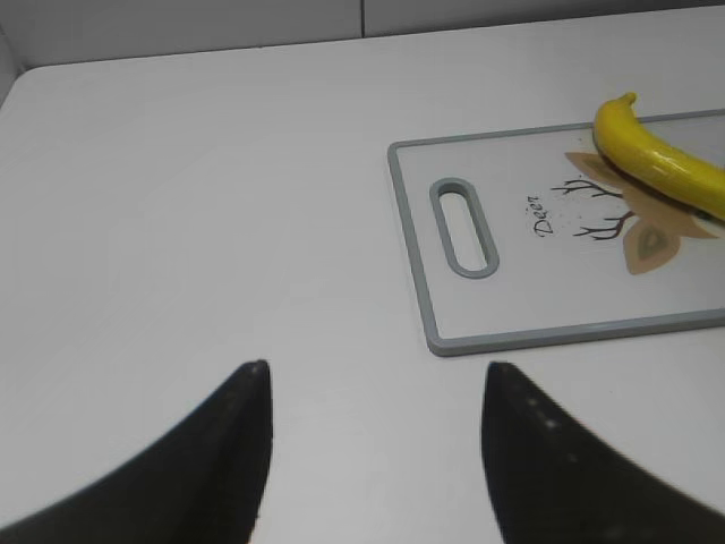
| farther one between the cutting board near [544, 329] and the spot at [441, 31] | the spot at [441, 31] |
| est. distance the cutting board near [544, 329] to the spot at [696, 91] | 0.357 m |
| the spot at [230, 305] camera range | 0.418 m |
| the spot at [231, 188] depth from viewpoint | 0.501 m |
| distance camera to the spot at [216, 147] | 0.538 m |
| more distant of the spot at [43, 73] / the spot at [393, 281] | the spot at [43, 73] |
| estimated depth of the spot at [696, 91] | 0.572 m |
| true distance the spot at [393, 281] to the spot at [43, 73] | 0.493 m |
